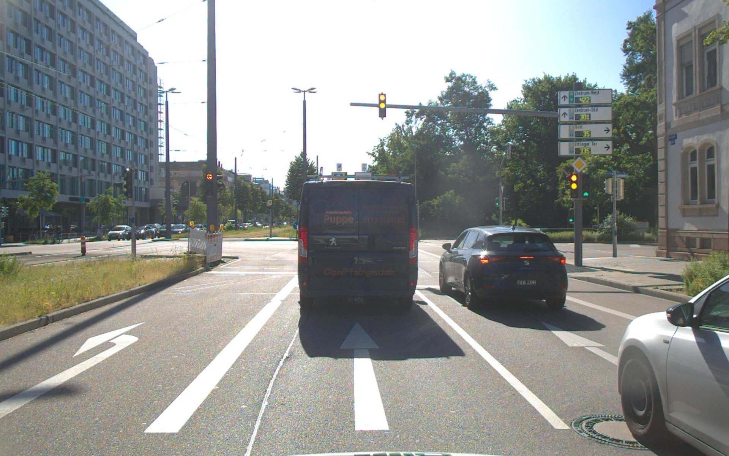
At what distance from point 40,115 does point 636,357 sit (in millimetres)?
79924

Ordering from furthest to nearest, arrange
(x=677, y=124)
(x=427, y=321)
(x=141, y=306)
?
(x=677, y=124), (x=141, y=306), (x=427, y=321)

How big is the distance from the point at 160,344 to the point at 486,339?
417 centimetres

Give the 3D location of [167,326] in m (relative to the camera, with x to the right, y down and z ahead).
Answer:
(-2.99, 1.43, 9.01)

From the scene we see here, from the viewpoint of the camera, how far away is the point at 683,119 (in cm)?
2218

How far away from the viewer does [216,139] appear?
23.1m

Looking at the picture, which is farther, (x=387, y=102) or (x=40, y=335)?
(x=387, y=102)

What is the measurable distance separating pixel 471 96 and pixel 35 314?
226 feet

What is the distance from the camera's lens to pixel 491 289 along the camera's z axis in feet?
34.1

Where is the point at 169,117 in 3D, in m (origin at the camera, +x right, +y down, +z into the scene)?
(-17.48, -8.78, 53.20)

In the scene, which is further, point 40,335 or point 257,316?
point 257,316

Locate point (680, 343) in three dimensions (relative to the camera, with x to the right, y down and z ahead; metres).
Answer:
(2.05, 0.75, 4.06)

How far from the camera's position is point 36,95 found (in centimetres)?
7135

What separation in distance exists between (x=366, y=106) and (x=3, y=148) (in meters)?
57.3

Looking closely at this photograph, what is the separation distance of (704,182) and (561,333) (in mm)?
15740

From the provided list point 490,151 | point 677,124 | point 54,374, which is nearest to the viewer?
point 54,374

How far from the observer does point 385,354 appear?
7.16m

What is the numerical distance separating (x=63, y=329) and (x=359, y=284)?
445 cm

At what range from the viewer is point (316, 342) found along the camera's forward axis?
7.92 m

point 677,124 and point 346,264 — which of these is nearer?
point 346,264

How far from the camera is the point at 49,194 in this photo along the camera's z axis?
59607mm

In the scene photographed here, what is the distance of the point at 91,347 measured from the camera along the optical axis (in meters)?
7.45

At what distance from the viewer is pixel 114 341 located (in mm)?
7799
